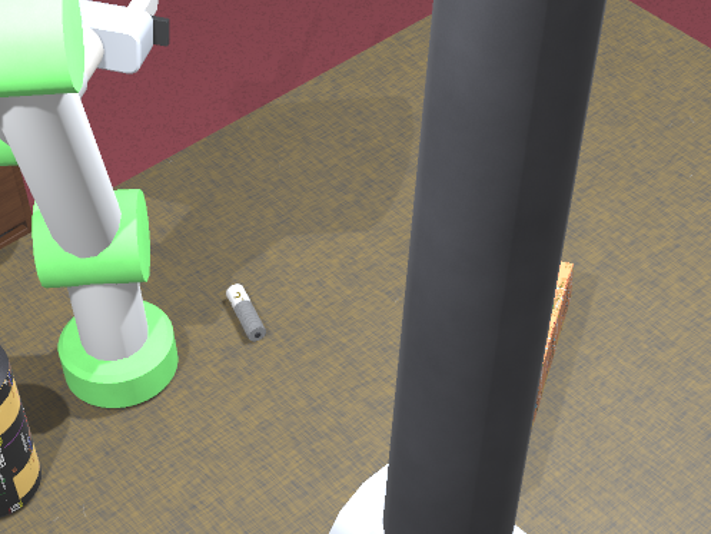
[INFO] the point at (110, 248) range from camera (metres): 1.068
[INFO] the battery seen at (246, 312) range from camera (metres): 1.207
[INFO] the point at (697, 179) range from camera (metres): 1.308
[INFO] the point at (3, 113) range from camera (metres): 0.904
